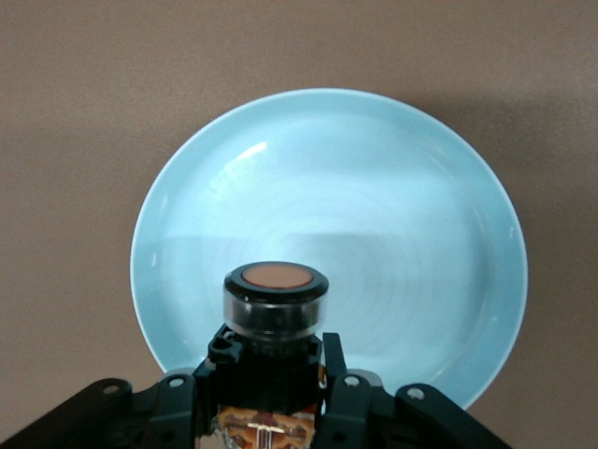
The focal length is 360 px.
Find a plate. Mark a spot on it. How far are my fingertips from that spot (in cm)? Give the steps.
Where the fingertips would meet: pixel (279, 365), depth: about 16.4 cm
Plate: pixel (343, 182), depth: about 16.6 cm
Forward = object depth - fingertip depth = 16.6 - 16.4 = 0.2 cm
Right of the fingertips: about 2.9 cm
Down from the fingertips: about -8.3 cm
Total distance = sqrt(forward^2 + right^2 + down^2) = sqrt(0.2^2 + 2.9^2 + (-8.3)^2) = 8.8 cm
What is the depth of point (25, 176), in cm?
18.7
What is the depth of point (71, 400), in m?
0.11
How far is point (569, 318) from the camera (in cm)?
18.3
